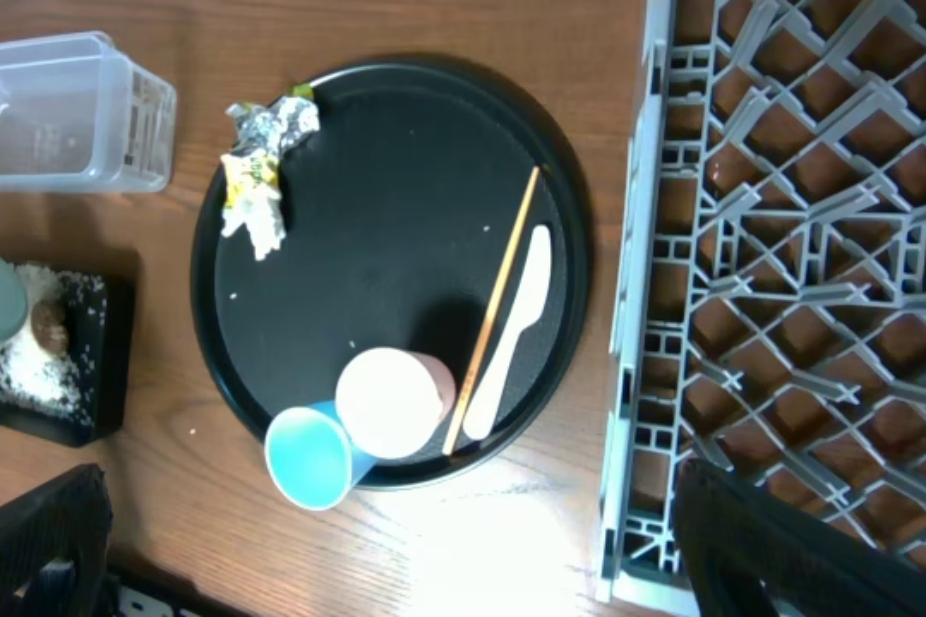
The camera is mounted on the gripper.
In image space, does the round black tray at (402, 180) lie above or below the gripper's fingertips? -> Above.
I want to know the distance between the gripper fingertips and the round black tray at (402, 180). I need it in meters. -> 0.408 m.
